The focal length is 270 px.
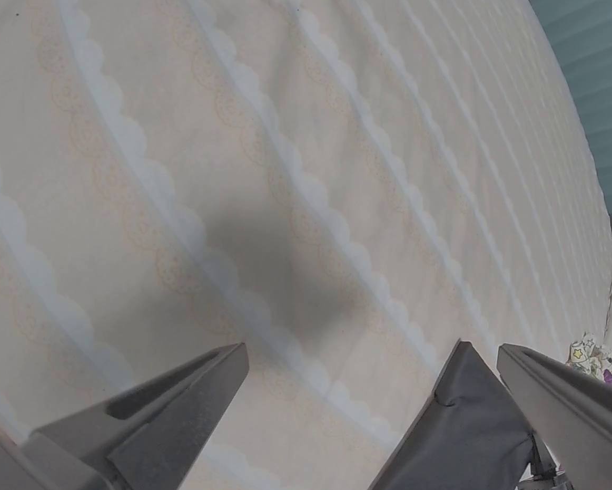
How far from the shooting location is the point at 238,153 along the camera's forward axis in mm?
154

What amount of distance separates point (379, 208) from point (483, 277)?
16.1 cm

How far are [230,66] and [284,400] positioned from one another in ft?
0.676

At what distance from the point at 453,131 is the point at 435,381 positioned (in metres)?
0.253

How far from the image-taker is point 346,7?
18.7cm

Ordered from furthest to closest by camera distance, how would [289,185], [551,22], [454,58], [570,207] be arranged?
1. [551,22]
2. [570,207]
3. [454,58]
4. [289,185]

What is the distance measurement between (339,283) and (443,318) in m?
0.119

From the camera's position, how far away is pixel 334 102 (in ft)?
0.596

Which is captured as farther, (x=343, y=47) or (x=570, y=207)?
(x=570, y=207)

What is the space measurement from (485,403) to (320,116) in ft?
1.039

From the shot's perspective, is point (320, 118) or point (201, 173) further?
point (320, 118)

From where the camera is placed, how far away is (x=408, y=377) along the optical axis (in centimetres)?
20.4

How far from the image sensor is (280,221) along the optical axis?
0.539 feet

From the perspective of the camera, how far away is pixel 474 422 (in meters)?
0.219

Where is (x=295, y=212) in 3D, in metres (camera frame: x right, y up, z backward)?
(-0.007, 0.020, -0.169)

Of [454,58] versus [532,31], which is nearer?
[454,58]

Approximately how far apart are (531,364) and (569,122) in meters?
0.975

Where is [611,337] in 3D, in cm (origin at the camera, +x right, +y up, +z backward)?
(117.4, -42.0, -63.1)

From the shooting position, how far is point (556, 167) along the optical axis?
41.2 cm

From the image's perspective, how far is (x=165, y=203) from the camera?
138 mm

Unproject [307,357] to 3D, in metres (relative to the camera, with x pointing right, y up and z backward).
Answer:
(-0.001, -0.070, -0.169)

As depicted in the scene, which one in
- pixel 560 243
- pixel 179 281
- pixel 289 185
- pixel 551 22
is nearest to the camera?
pixel 179 281

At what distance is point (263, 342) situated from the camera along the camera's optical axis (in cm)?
15.8
